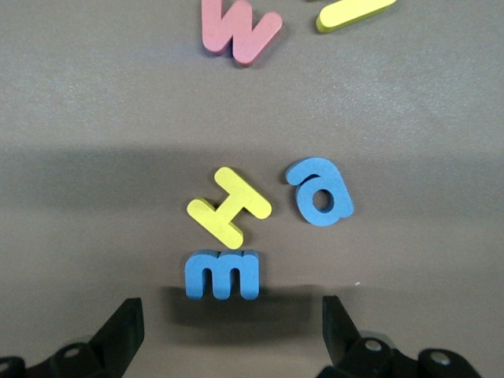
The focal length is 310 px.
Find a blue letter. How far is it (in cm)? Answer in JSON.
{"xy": [223, 263], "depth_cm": 14.9}
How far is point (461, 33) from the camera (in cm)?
13.6
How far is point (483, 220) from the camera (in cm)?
15.0
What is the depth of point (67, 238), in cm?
15.6
